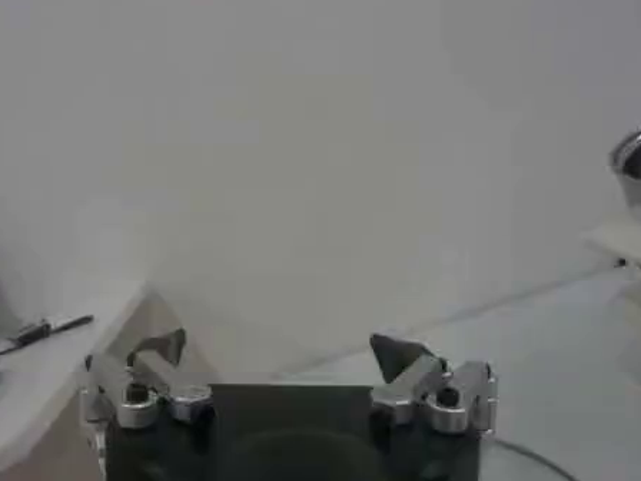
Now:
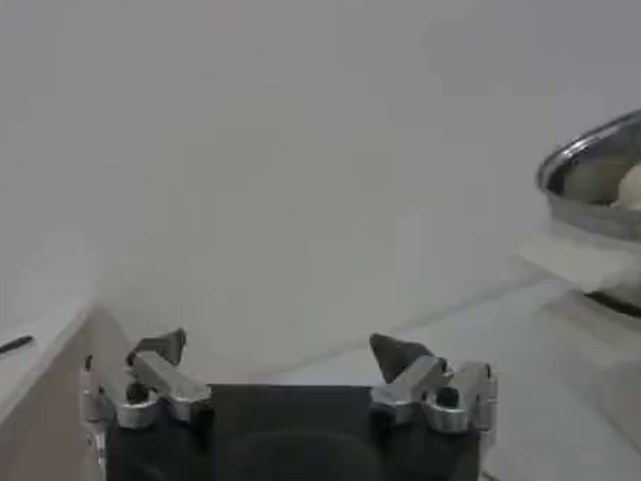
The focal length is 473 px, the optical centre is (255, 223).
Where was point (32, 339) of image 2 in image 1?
[93, 319]
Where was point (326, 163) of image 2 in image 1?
[380, 150]
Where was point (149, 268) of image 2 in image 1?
[201, 252]
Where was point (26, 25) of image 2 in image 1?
[87, 15]
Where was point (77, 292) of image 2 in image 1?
[132, 275]
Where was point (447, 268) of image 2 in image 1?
[501, 257]
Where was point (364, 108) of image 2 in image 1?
[419, 93]
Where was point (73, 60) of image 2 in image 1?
[132, 49]
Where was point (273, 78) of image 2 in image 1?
[328, 64]
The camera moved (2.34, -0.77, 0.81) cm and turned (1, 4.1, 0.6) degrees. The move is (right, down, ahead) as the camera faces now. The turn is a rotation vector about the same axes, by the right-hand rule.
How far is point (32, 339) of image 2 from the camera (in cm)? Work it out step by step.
Match in image 1: (93, 319)
Lens distortion: small
With the camera's turn undone = (93, 319) rotated by (-1, -4.1, -0.6) degrees = (55, 332)
Parallax in x = 55 - 32 = 23 px
Pixels from centre = 55 - 255 = -200 px
Depth = (focal length × move right - pixels from centre × move ahead) / parallax = (473 × 2.34 - (-200) × 0.81) / 23 = (1106.82 - (-162)) / 23 = 1268.82 / 23 = 55.2 cm
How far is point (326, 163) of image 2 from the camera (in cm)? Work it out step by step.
Match in image 1: (380, 150)
Lens distortion: small
With the camera's turn undone = (380, 150) rotated by (-1, -4.1, -0.6) degrees = (343, 158)
Parallax in x = 343 - 326 = 17 px
Pixels from centre = 343 - 255 = 88 px
Depth = (focal length × move right - pixels from centre × move ahead) / parallax = (473 × 2.34 - 88 × 0.81) / 17 = (1106.82 - 71.28) / 17 = 1035.54 / 17 = 60.9 cm
